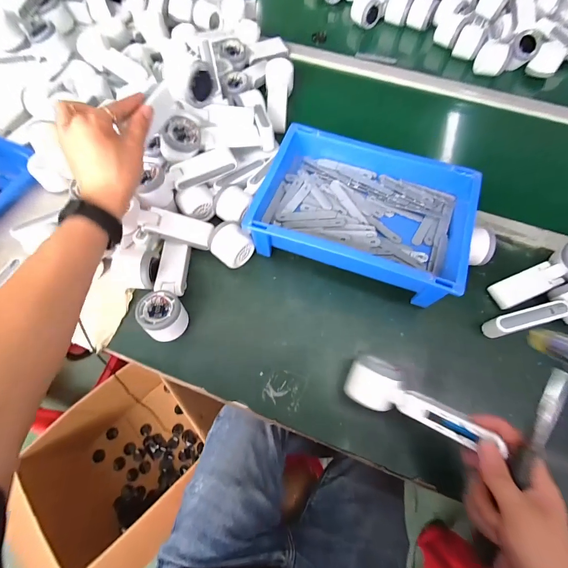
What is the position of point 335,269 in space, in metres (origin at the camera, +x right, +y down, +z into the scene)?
(0.082, -0.023, 0.476)

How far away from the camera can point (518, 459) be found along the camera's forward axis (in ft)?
0.910

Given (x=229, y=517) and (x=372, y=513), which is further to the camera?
(x=372, y=513)

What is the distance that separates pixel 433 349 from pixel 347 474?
0.297 metres

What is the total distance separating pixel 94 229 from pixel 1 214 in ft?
1.186

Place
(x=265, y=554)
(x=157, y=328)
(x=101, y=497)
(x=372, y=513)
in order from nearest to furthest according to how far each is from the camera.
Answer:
(x=157, y=328) → (x=265, y=554) → (x=372, y=513) → (x=101, y=497)

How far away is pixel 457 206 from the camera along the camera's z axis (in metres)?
0.470

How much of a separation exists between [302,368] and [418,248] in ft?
0.829

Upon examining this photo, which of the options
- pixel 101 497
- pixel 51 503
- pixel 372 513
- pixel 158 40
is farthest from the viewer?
pixel 101 497

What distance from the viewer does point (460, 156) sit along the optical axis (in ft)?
3.634

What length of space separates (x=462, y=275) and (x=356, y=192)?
0.680ft

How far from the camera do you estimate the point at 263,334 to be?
44.9cm

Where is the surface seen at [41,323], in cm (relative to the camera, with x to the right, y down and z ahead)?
(-21.6, 3.5, 26.6)

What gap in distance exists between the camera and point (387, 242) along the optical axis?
1.495 feet

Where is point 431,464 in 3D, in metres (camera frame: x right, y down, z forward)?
(0.187, 0.229, 0.377)

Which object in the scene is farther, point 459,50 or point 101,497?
point 101,497

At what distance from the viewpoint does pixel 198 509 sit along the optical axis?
45.6cm

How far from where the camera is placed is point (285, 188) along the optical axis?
499 mm

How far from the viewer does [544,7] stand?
2.602ft

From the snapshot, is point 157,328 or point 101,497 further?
point 101,497

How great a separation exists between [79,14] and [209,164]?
60.1 centimetres

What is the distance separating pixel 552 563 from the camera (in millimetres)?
251

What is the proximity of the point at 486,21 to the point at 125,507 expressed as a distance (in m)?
1.731
